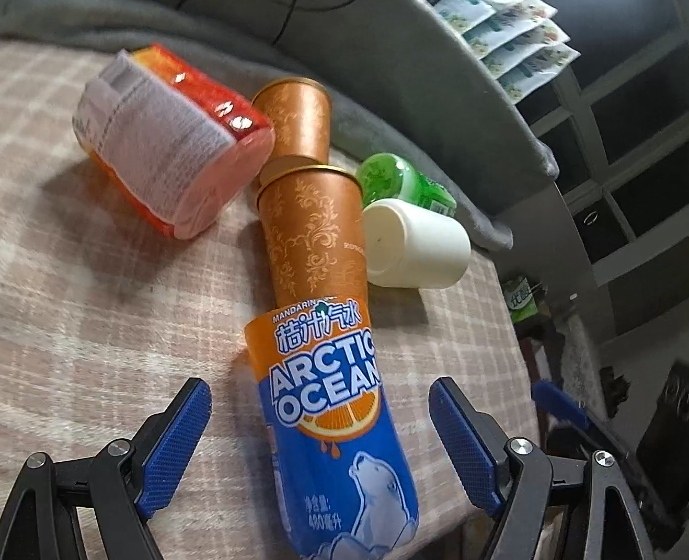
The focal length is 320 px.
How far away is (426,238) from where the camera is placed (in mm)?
237

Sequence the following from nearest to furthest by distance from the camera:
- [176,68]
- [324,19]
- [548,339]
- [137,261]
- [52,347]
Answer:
[52,347] < [176,68] < [137,261] < [324,19] < [548,339]

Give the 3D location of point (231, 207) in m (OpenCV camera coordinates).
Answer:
(-0.078, -0.051, 0.211)

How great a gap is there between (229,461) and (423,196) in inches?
10.82

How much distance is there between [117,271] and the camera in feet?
0.45

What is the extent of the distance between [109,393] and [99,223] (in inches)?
3.67

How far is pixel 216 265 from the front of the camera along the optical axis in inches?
7.19

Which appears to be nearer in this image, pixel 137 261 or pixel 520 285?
pixel 137 261

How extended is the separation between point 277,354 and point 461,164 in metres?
0.43

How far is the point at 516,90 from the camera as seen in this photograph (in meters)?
0.48

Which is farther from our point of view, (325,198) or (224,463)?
(325,198)

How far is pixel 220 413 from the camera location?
0.468 ft

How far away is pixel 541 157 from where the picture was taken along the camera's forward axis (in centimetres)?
42.9

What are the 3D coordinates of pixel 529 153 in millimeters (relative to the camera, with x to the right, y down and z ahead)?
(297, -201, 421)

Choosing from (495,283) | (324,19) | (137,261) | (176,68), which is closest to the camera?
(176,68)

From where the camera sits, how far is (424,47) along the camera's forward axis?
0.28m

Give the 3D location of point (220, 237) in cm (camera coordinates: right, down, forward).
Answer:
(-7.8, -2.8, 19.3)

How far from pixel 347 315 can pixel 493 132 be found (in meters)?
0.40

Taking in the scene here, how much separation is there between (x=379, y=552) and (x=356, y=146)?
0.36 metres

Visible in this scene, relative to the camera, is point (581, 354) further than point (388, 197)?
Yes

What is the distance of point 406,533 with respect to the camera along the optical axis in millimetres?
103

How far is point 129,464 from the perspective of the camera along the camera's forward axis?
0.194 feet

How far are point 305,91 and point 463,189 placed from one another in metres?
0.34
